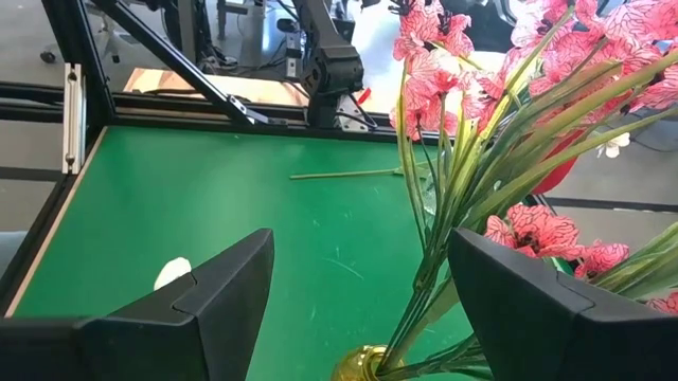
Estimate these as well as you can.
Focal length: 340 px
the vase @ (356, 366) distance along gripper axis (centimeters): 10.8
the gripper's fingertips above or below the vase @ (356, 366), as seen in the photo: above
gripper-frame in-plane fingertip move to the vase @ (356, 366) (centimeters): right 0.4; down 17.4
